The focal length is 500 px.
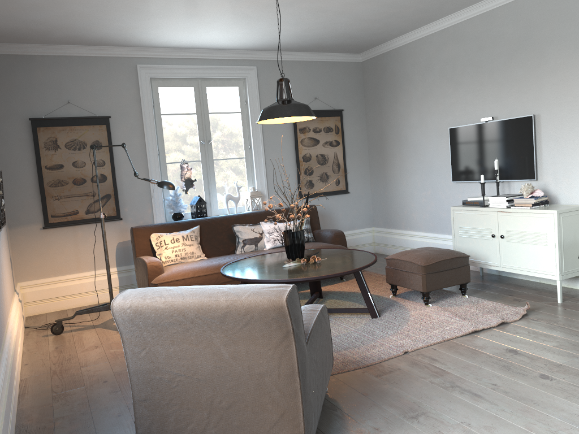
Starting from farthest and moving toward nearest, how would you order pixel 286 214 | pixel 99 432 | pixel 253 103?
1. pixel 253 103
2. pixel 286 214
3. pixel 99 432

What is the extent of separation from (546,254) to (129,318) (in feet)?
11.2

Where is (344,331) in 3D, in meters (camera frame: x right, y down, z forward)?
(0.41, 0.89, 3.78)

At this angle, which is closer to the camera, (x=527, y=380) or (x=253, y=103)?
(x=527, y=380)

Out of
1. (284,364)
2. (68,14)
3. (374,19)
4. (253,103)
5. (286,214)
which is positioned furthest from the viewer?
(253,103)

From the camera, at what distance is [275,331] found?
199 cm

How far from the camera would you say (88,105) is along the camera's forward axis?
5357mm

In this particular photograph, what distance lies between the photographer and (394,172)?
21.4 feet

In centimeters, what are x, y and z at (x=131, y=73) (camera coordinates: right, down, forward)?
(-175, -155, 554)

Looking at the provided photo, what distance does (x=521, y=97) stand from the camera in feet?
15.6

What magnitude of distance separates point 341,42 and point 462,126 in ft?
5.94

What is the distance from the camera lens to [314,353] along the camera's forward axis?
227 cm

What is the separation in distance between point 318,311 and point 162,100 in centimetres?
404

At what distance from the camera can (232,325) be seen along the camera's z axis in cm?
202

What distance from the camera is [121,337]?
219 centimetres

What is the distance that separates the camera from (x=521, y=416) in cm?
238

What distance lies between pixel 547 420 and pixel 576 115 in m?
2.93

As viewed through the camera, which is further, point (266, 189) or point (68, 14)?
point (266, 189)

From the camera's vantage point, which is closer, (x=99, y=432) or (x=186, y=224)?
(x=99, y=432)

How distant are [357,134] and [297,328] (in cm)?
520

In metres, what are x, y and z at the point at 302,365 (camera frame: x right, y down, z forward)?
(0.05, 0.63, 2.07)

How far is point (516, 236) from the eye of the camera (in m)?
4.34

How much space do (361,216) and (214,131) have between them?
2.37m
